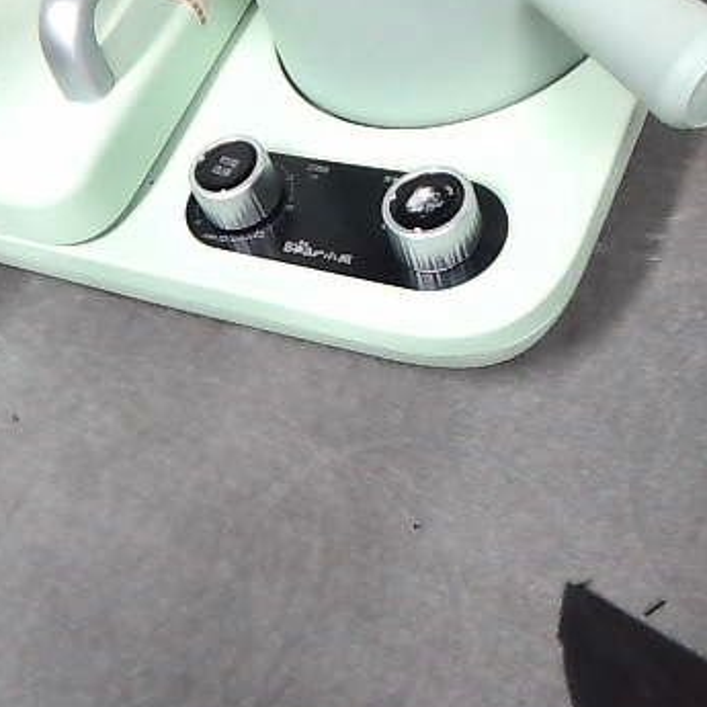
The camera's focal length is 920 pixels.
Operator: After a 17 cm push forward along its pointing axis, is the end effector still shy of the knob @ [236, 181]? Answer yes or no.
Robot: Yes.
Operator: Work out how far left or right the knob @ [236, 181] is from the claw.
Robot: 1.3 cm to the left.
